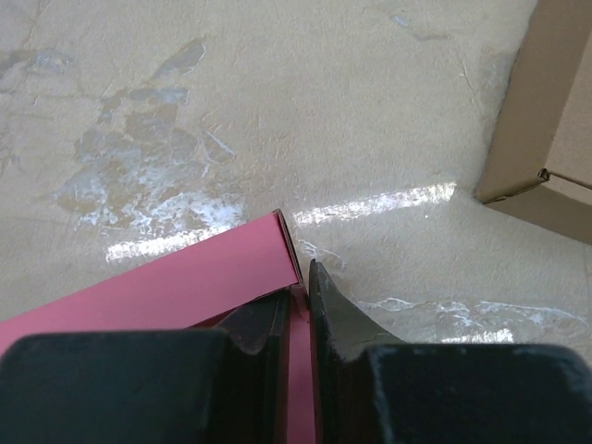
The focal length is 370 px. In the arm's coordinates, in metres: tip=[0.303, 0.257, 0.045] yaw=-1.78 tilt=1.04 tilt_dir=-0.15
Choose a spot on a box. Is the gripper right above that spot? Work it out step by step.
Box: at (537, 175)
Where the gripper would land: (299, 271)
Error right in the picture ~ 0.087 m
Error up in the picture ~ 0.033 m
Picture right, in the arm's axes = (cos(yaw), sin(yaw)) = (cos(-1.78), sin(-1.78)) = (-0.208, -0.978)
Picture up, in the arm's axes = (-sin(yaw), cos(yaw)) = (0.978, -0.208)
Move = error right * picture right + error up * picture up = 0.087 * (-0.208, -0.978) + 0.033 * (0.978, -0.208) = (0.014, -0.092) m
Target = tip + move = (0.303, 0.257) + (0.014, -0.092) = (0.317, 0.165) m
Distance to move = sqrt(0.014**2 + (-0.092)**2) = 0.093 m
Lined up (within 0.02 m)? 0.093 >= 0.02, so no
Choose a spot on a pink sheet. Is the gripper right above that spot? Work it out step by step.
Pink sheet: at (216, 275)
Where the gripper would land: (299, 271)
Error right in the picture ~ -0.019 m
Error up in the picture ~ -0.003 m
Picture right, in the arm's axes = (cos(yaw), sin(yaw)) = (cos(-1.78), sin(-1.78)) = (-0.208, -0.978)
Picture up, in the arm's axes = (-sin(yaw), cos(yaw)) = (0.978, -0.208)
Move = error right * picture right + error up * picture up = -0.019 * (-0.208, -0.978) + (-0.003) * (0.978, -0.208) = (0.001, 0.019) m
Target = tip + move = (0.303, 0.257) + (0.001, 0.019) = (0.304, 0.276) m
Distance to move = sqrt(0.001**2 + 0.019**2) = 0.019 m
Lined up (within 0.02 m)? 0.019 < 0.02, so yes
